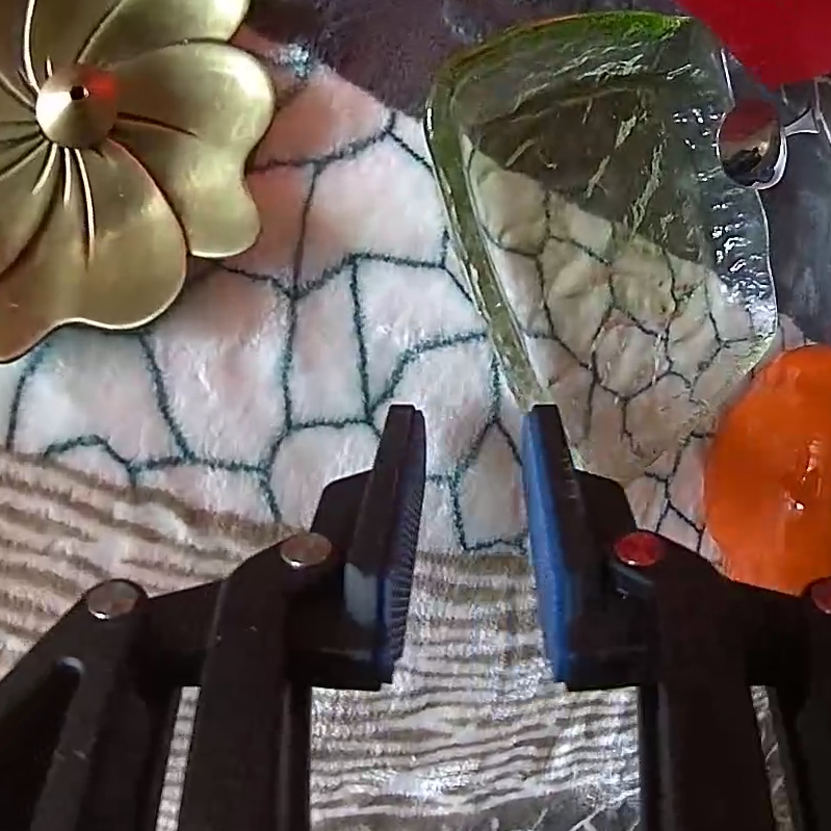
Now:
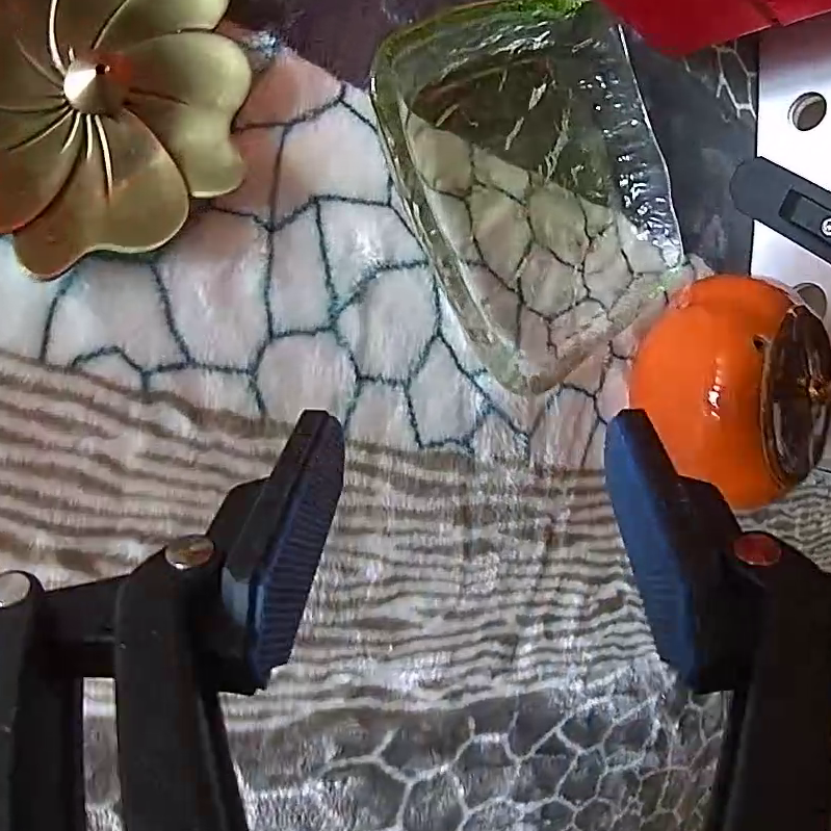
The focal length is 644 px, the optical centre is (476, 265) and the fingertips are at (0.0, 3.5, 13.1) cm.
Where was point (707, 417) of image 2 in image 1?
[792, 509]
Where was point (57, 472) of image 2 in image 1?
[30, 574]
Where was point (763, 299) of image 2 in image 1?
out of view
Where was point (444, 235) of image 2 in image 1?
[507, 302]
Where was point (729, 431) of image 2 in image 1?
[815, 526]
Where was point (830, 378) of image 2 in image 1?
out of view
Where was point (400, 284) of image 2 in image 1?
[452, 363]
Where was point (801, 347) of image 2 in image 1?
out of view
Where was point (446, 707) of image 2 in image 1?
[469, 811]
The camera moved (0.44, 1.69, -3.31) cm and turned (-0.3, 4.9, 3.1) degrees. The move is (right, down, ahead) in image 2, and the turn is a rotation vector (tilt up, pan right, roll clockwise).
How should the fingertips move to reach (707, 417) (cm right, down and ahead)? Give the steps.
In image 1: (792, 509)
Lens distortion: too large to triangulate
Depth by eye ≈ 19.8 cm
Right of the camera ≈ 7.6 cm
Down from the camera ≈ 5.0 cm
Offset = (right, down, depth) - fingertips = (7.6, 5.0, 19.8) - (0.0, 3.5, 13.1) = (7.6, 1.5, 6.7) cm
Between the fingers? no
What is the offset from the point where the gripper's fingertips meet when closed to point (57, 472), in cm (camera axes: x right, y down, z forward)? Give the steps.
In image 1: (30, 574)
Lens distortion: too large to triangulate
Depth by eye ≈ 11.5 cm
Right of the camera ≈ -9.3 cm
Down from the camera ≈ 4.6 cm
Offset = (right, down, depth) - fingertips = (-9.3, 4.6, 11.5) - (0.0, 3.5, 13.1) = (-9.3, 1.1, -1.6) cm
Between the fingers? no
